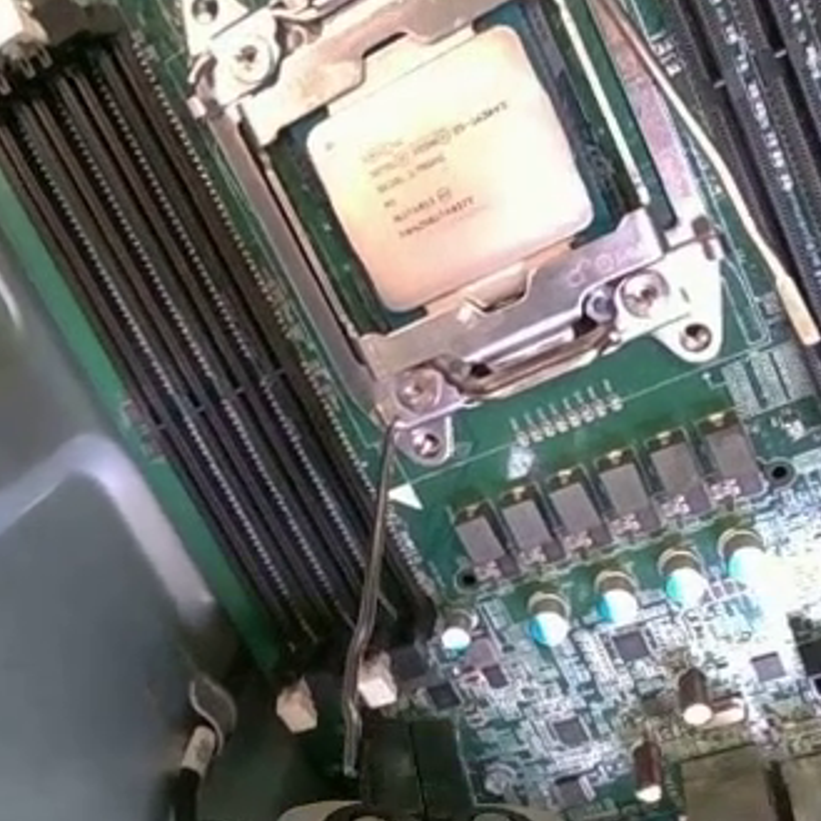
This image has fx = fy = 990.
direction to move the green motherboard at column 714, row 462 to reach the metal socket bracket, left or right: left
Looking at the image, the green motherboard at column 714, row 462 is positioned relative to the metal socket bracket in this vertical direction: down.
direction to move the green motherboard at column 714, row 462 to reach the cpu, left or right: left
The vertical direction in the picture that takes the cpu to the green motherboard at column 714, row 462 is down.
